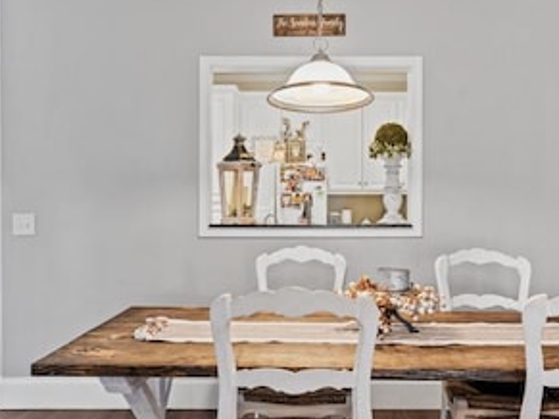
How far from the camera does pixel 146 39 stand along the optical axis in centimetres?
352

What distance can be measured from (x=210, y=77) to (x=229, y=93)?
85 cm

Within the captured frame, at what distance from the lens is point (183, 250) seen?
3.54 meters

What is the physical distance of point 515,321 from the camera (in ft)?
7.70

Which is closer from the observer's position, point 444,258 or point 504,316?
point 504,316

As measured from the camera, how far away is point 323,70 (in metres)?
2.27

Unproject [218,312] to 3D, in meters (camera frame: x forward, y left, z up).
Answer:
(1.54, 0.15, -0.26)

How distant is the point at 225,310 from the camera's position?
5.04 feet

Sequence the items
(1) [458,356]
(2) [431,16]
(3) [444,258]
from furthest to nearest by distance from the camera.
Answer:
(2) [431,16] > (3) [444,258] > (1) [458,356]

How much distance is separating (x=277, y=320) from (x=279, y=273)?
1155 mm

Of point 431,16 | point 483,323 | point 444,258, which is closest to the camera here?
point 483,323

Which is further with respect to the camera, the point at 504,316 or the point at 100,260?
the point at 100,260

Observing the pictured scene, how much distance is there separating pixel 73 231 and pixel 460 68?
2.43m

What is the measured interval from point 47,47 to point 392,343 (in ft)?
8.78

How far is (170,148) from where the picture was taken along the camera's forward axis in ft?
11.5

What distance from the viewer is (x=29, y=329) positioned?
11.7 ft

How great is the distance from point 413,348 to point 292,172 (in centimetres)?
196

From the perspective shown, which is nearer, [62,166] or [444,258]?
[444,258]

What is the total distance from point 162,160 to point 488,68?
6.42 ft

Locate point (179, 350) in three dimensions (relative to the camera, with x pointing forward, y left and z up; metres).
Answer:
(1.94, 0.32, -0.45)

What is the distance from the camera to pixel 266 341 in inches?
80.5

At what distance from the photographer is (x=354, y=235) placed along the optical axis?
353cm

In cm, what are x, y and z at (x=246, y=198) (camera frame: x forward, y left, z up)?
(352, 19, 6)
